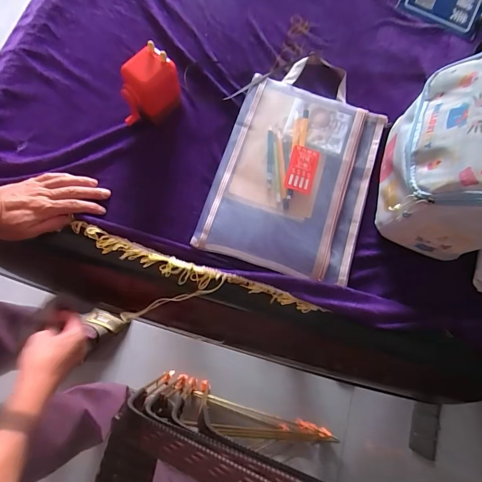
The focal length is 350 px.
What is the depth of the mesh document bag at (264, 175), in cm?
56.4
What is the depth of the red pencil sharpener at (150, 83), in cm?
54.5
